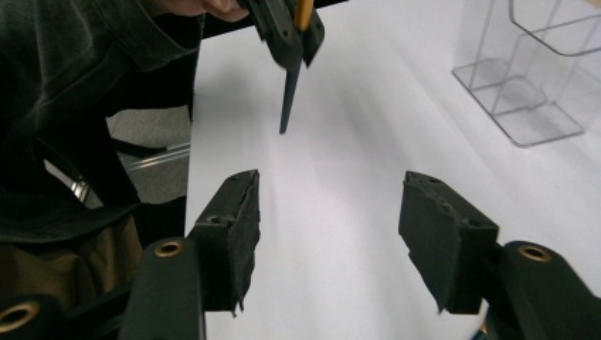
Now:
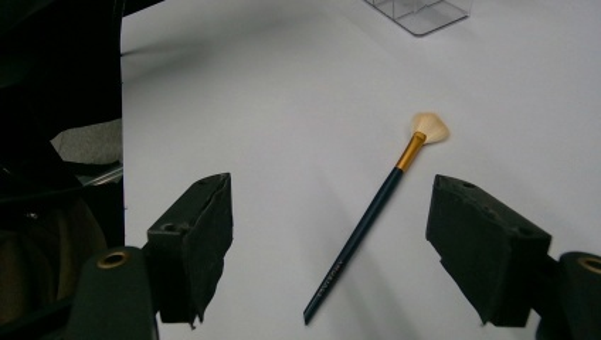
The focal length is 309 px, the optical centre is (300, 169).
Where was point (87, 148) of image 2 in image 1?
[139, 128]
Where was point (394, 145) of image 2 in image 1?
hidden
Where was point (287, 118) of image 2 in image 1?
[358, 215]
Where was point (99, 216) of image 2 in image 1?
[146, 239]
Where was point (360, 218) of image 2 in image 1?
out of view
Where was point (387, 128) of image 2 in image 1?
hidden
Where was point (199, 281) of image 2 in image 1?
on the gripper
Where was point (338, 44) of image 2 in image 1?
[423, 131]
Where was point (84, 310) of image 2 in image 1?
on the gripper
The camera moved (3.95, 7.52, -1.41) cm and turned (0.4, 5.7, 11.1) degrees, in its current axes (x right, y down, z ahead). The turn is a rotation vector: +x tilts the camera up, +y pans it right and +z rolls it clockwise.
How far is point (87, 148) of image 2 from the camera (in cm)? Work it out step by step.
Match in image 1: (139, 128)
Lens distortion: small
Corrected for the turn = (139, 128) rotated by (-0.4, -5.7, -11.1) degrees = (93, 165)
Parallax in y = 165 - 148 = 17 px
Pixels from centre = 165 - 169 = -4 px
Depth = (focal length · move down - pixels from centre · move ahead) / parallax = (309 · 7.52 - (-4) · (-1.41)) / 17 = (2323.68 - 5.64) / 17 = 2318.04 / 17 = 136.4 cm
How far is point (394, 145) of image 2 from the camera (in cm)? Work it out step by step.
Match in image 1: hidden, so can't triangulate
Depth ≈ 21.9 cm
